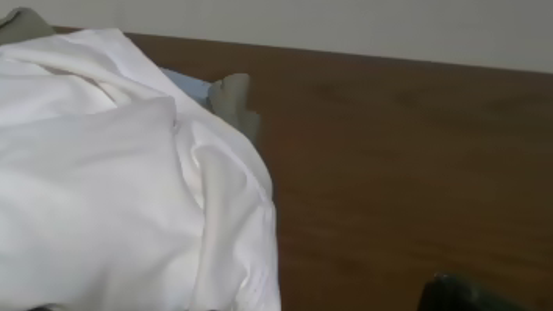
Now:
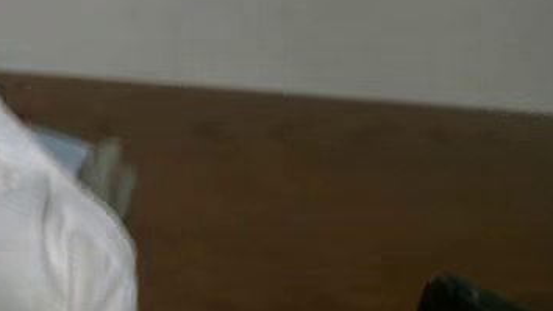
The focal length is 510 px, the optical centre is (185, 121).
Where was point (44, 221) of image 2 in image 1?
[174, 134]
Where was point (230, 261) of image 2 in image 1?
[363, 218]
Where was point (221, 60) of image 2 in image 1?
[341, 19]
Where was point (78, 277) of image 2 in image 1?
[214, 192]
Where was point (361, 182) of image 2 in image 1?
[511, 148]
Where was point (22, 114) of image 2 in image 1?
hidden
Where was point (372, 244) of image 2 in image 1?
[532, 213]
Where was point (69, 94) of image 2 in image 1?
[181, 51]
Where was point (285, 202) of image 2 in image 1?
[421, 163]
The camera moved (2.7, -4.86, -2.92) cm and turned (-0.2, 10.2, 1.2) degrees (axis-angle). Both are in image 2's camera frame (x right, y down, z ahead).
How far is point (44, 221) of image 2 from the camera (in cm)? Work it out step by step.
Same point in image 1: (174, 134)
Lens distortion: small
With the camera's turn undone = (174, 134) rotated by (0.2, -10.2, -1.2) degrees = (82, 134)
Shift in y = 134 - 221 = -87 px
Pixels from centre = 134 - 121 = 13 px
Depth = (focal length · move down - pixels from centre · move ahead) / shift = (510 · (-4.86) - 13 · (-2.92)) / (-87) = (-2478.6 - (-37.96)) / (-87) = -2440.64 / (-87) = 28.1 cm
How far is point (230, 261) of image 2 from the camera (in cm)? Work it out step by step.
Same point in image 1: (363, 218)
Lens distortion: small
With the camera's turn undone = (363, 218) rotated by (0.2, -10.2, -1.2) degrees = (268, 209)
Shift in y = 209 - 261 = -52 px
Pixels from centre = 209 - 121 = 88 px
Depth = (focal length · move down - pixels from centre · move ahead) / shift = (510 · (-4.86) - 88 · (-2.92)) / (-52) = (-2478.6 - (-256.96)) / (-52) = -2221.64 / (-52) = 42.7 cm
